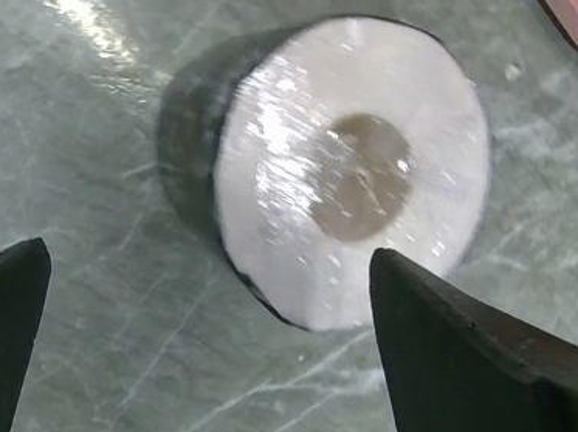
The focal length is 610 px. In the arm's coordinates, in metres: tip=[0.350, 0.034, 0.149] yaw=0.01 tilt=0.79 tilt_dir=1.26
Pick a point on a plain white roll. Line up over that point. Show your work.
Plain white roll: at (354, 147)
Going straight down, the gripper lands at: (130, 184)
Error right in the image ~ 0.056 m
Error up in the image ~ 0.024 m
Image right, in the arm's axes = (cos(yaw), sin(yaw)) = (cos(0.01), sin(0.01)) = (1.000, 0.010)
Image up, in the arm's axes = (-sin(yaw), cos(yaw)) = (-0.010, 1.000)
Move = error right * image right + error up * image up = 0.056 * (1.000, 0.010) + 0.024 * (-0.010, 1.000) = (0.056, 0.025) m
Goal = tip + move = (0.350, 0.034) + (0.056, 0.025) = (0.406, 0.059) m
Distance to move = sqrt(0.056**2 + 0.025**2) = 0.061 m
Lined up already (within 0.02 m)? 0.061 >= 0.02, so no
